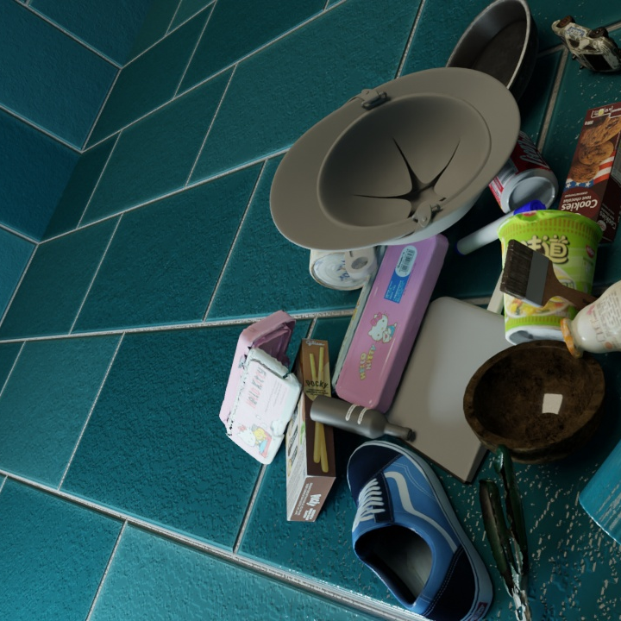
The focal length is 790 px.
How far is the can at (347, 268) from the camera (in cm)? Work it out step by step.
Endpoints: (309, 271), (377, 268)
Actual size ≈ 8.7 cm
Size in pixels = √((377 − 309)² + (271 − 268)²) = 68 px
Distance = focal length × actual size ÷ size in pixels = 790 × 8.7 ÷ 68 = 101.1 cm
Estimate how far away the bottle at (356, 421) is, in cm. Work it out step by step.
Endpoints: (311, 405), (415, 437)
Actual size ≈ 11.6 cm
Size in pixels = √((415 − 311)² + (437 − 405)²) = 109 px
Distance = focal length × actual size ÷ size in pixels = 790 × 11.6 ÷ 109 = 84.1 cm
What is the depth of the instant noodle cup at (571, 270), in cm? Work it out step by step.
Endpoints: (550, 209), (550, 339)
Actual size ≈ 12.1 cm
Size in pixels = 339 − 209 = 130 px
Distance = focal length × actual size ÷ size in pixels = 790 × 12.1 ÷ 130 = 73.5 cm
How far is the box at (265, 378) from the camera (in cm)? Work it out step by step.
Endpoints: (284, 311), (247, 453)
Actual size ≈ 18.0 cm
Size in pixels = √((284 − 247)² + (453 − 311)²) = 147 px
Distance = focal length × actual size ÷ size in pixels = 790 × 18.0 ÷ 147 = 96.7 cm
